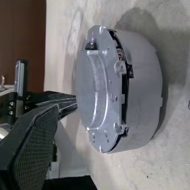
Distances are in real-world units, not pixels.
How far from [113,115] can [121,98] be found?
0.012 metres

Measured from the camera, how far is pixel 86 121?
143 millimetres

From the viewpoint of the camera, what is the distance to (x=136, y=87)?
101 mm

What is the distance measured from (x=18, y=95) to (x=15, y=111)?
1.8cm

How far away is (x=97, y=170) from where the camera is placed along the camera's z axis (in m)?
0.226

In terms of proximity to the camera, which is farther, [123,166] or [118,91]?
[123,166]

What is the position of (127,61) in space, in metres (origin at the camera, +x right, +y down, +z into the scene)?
(0.017, -0.018, 0.098)

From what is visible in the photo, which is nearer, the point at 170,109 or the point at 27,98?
the point at 170,109

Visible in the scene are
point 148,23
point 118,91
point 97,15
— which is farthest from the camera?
point 97,15

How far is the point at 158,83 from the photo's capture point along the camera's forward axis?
0.351 ft

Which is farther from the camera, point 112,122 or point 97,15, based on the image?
point 97,15

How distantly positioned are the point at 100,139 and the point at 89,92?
3.2cm

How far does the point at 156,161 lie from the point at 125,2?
0.124 metres

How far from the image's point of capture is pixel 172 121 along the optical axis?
0.362ft

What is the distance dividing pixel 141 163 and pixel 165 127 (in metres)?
0.040

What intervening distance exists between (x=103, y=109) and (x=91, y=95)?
1.4 centimetres

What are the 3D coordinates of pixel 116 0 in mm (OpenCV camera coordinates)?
(19, -85, 167)

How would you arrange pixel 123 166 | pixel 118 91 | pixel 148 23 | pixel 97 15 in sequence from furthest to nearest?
pixel 97 15, pixel 123 166, pixel 148 23, pixel 118 91

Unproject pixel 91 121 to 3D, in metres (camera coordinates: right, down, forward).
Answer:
(-0.002, 0.018, 0.134)

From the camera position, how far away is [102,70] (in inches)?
4.42

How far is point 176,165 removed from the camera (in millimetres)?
108

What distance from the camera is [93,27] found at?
0.124 meters

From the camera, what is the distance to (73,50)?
1.016 feet
